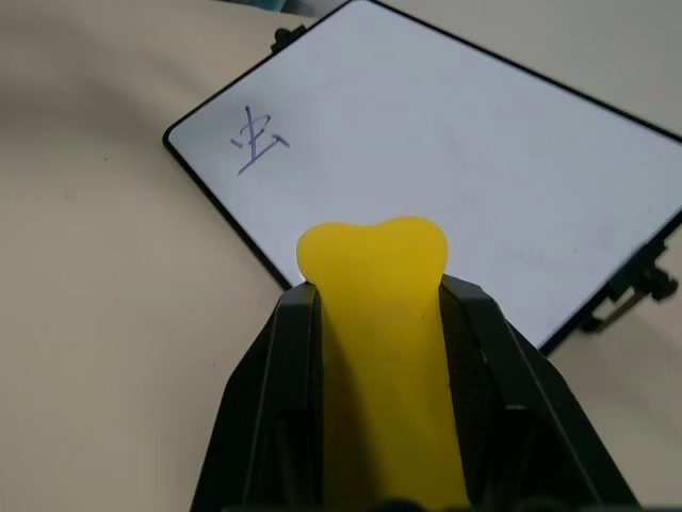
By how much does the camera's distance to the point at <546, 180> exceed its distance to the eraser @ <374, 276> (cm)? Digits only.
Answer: 13.7
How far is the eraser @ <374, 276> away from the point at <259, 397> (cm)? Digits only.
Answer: 4.1
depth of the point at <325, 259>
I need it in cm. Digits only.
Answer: 9.7
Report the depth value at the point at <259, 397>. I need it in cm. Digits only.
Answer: 6.4
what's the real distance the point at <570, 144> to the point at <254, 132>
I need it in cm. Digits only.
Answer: 20.0
